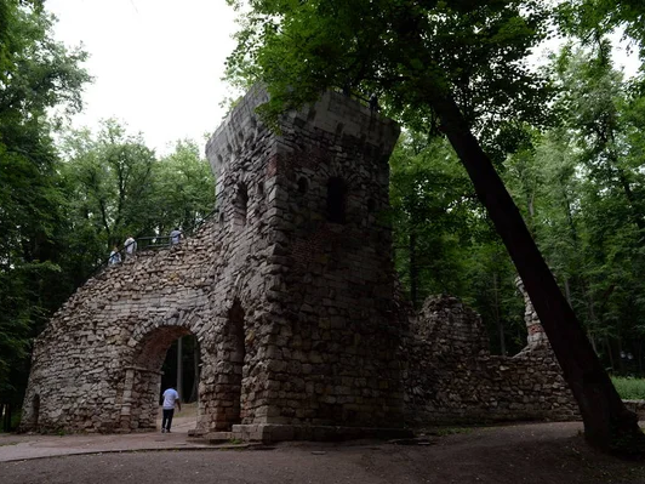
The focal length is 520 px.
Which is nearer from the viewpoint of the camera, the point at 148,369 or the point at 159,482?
the point at 159,482

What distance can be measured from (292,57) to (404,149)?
13.8 meters

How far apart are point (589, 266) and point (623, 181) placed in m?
4.97

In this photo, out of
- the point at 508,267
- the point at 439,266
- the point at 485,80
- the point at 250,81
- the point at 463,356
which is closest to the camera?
the point at 485,80

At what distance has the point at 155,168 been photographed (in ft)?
102

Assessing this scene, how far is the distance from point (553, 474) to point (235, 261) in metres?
7.47

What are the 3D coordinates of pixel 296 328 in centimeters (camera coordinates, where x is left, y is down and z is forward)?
(50, 166, 990)

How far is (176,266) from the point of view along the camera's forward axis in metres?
15.3

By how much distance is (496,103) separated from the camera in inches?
369

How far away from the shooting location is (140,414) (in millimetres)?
15330

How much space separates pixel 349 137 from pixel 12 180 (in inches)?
276

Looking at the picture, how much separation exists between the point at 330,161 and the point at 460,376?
7218 millimetres

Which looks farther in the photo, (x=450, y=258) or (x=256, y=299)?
(x=450, y=258)

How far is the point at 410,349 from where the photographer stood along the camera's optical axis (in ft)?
46.1

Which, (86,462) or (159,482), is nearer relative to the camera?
(159,482)

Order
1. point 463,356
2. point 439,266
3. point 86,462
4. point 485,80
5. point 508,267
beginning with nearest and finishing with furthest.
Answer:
point 86,462
point 485,80
point 463,356
point 439,266
point 508,267

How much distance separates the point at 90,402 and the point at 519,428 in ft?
39.5

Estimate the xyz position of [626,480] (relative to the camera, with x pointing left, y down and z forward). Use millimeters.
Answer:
(-4024, 3168, 6960)

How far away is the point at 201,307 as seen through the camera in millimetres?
14270

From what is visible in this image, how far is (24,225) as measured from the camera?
65.2 feet

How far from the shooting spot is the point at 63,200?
21.4 metres

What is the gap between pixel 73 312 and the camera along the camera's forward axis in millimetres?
17031

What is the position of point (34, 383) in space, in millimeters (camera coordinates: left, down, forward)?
(10055, 4952, 17682)
